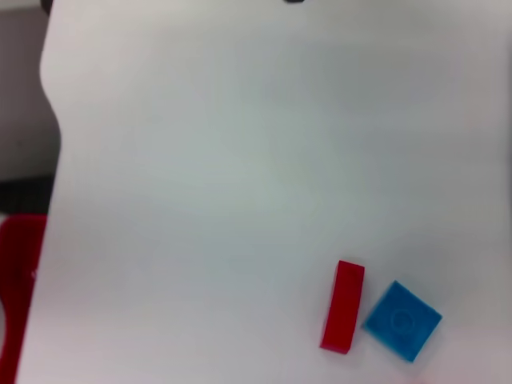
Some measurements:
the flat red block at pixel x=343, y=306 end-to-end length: 5.1 centimeters.
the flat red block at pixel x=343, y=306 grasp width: 1.6 centimeters.
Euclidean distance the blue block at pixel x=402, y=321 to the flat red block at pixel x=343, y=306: 3.4 centimeters.
